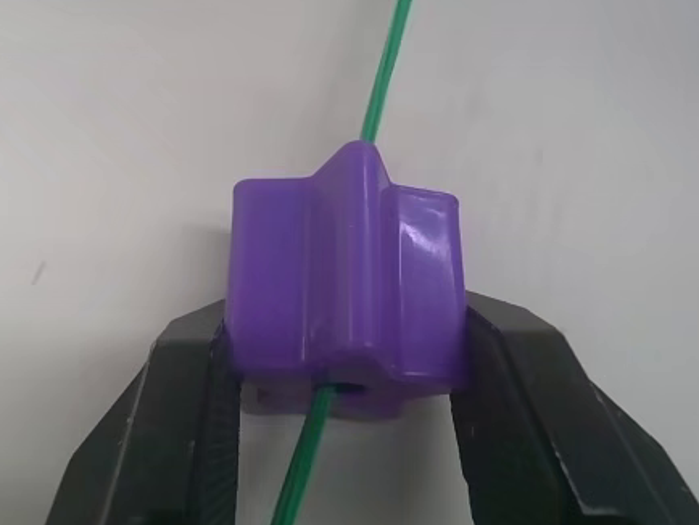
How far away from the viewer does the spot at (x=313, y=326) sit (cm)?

~8.1 centimeters.

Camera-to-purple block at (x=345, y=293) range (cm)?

~7.8 centimeters.

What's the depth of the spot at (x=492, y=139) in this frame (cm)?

~12.0 centimeters.

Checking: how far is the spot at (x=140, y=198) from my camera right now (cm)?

~10.9 centimeters.

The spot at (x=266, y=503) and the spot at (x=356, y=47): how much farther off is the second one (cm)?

~3.4 centimeters.

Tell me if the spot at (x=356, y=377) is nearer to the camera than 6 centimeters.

No.

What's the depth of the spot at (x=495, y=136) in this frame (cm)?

~12.1 centimeters.

